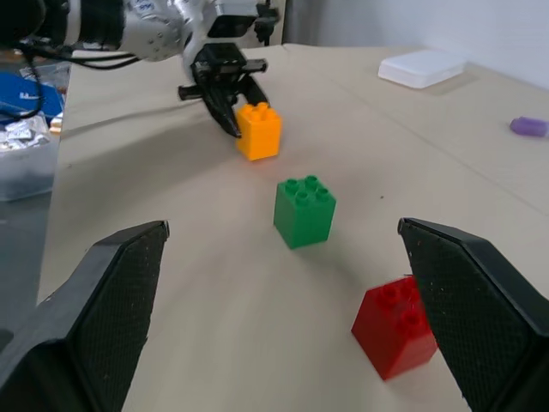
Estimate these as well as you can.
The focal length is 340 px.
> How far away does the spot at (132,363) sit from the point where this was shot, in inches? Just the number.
2.9
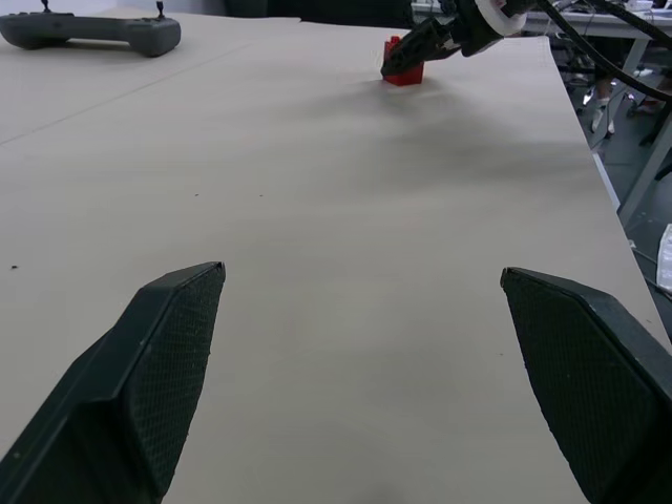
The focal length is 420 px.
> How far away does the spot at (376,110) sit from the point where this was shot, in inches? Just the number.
14.5
